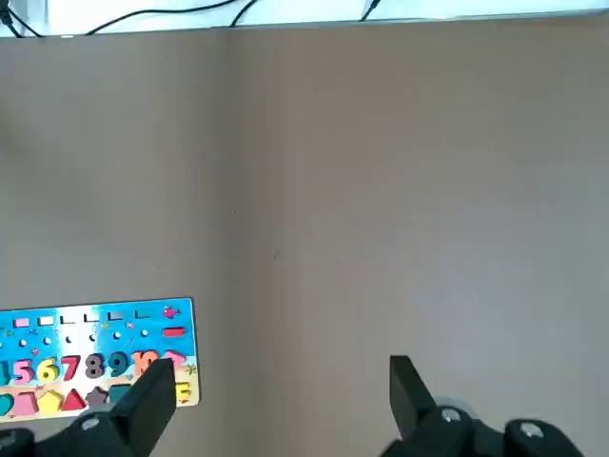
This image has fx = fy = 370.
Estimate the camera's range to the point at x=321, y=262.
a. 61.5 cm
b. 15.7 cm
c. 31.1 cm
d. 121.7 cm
a. 61.5 cm
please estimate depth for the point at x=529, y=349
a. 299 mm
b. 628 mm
b. 628 mm
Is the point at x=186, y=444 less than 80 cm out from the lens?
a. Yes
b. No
a. Yes
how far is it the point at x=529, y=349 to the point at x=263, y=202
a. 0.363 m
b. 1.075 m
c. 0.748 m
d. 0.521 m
d. 0.521 m
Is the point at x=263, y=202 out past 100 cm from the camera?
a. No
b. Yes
a. No
